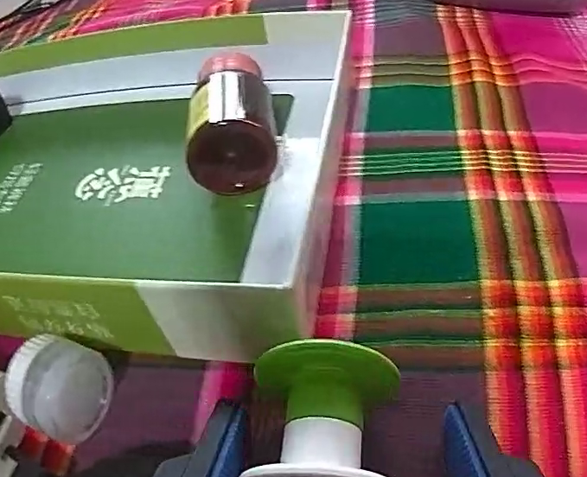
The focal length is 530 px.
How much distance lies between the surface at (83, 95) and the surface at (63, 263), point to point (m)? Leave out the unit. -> 0.115
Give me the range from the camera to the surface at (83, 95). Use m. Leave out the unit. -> 0.251
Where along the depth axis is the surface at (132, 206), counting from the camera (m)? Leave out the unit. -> 0.189
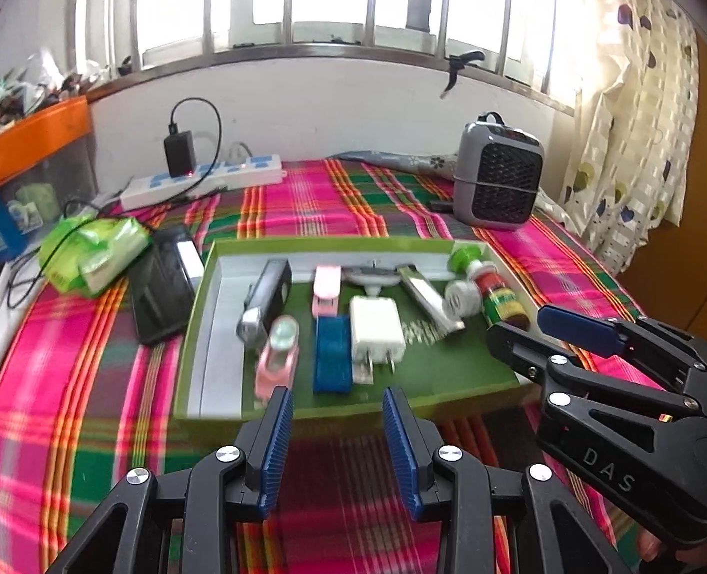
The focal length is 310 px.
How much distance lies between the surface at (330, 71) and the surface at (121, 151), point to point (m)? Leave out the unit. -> 0.406
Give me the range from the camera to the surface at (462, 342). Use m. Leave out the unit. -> 0.211
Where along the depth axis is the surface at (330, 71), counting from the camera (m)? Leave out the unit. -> 0.431
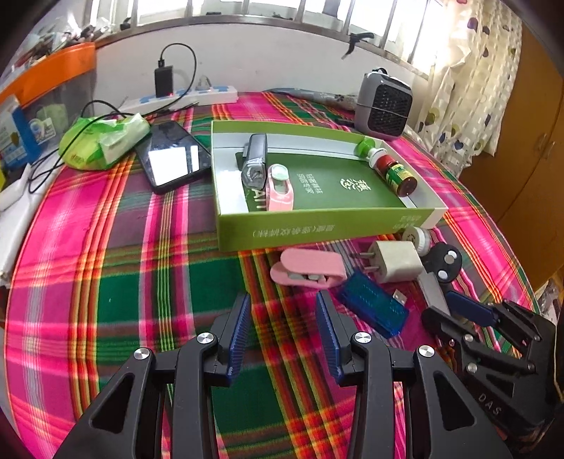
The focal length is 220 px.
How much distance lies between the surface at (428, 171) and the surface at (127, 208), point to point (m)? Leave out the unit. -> 0.457
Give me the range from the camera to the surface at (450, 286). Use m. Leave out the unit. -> 0.163
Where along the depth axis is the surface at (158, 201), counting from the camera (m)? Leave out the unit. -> 0.174
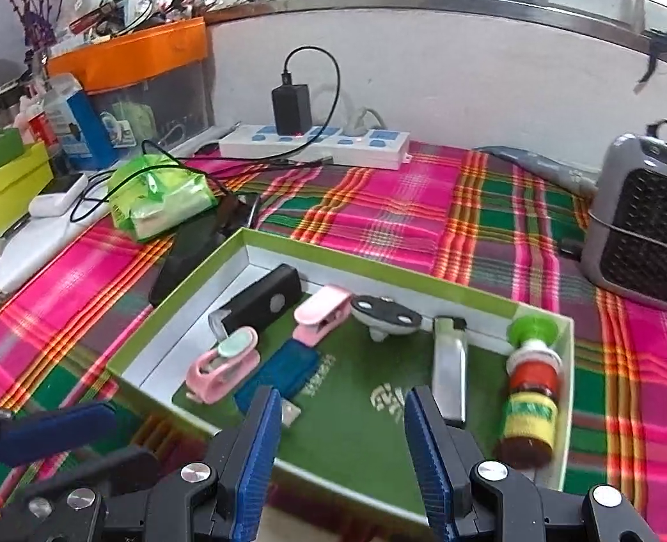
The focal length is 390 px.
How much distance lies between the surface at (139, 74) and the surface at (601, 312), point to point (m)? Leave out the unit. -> 0.617
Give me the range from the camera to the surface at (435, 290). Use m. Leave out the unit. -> 0.239
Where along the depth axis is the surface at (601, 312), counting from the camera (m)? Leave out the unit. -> 0.250
